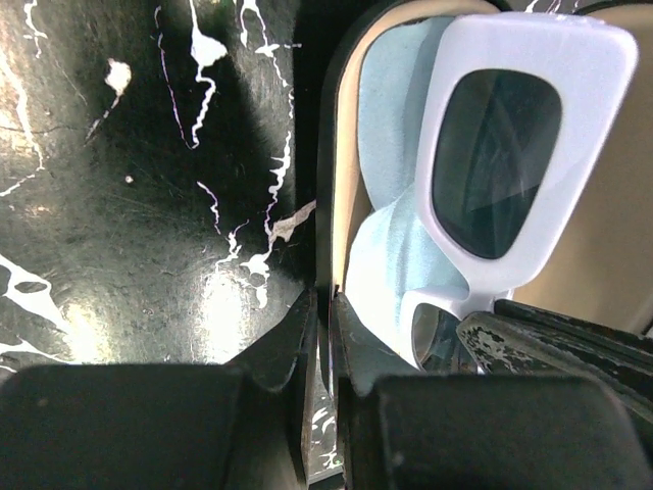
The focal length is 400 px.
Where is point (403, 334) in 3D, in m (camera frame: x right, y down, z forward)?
(0.030, 0.034, 0.157)

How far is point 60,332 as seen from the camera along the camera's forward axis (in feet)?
0.410

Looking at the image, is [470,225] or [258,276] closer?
[470,225]

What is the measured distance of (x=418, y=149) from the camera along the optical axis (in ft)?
0.380

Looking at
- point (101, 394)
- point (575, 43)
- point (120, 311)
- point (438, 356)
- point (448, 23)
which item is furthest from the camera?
point (438, 356)

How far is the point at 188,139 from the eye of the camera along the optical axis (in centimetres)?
10.5

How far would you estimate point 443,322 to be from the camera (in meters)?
0.144

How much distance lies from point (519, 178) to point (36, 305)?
0.463 ft

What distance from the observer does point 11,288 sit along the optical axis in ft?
0.361

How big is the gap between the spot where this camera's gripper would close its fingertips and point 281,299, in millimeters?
18

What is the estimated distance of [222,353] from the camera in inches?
6.34

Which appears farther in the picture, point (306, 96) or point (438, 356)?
point (438, 356)

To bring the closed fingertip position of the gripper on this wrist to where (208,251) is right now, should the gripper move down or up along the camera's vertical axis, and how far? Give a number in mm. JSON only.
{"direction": "up", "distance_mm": 18}

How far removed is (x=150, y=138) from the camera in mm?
101

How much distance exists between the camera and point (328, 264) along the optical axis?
129 millimetres

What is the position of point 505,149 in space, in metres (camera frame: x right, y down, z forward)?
(0.047, -0.026, 0.104)

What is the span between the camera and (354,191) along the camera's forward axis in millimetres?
123

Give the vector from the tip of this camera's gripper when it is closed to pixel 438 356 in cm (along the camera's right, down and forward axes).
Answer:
(4.5, 2.3, 0.6)

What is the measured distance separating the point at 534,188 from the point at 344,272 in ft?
0.211

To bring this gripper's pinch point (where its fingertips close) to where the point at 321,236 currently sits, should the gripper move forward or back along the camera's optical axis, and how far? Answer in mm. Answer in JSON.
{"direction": "back", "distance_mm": 25}

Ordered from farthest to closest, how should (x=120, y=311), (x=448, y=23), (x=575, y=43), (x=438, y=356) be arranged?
(x=438, y=356) → (x=120, y=311) → (x=448, y=23) → (x=575, y=43)

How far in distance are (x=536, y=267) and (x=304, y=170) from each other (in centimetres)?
7.3

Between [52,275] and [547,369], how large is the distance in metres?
0.139

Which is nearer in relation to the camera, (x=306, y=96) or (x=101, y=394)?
(x=101, y=394)

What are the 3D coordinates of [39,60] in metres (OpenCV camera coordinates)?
(-0.061, -0.040, 0.083)

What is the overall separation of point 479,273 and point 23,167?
0.124 meters

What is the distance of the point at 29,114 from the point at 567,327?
0.468ft
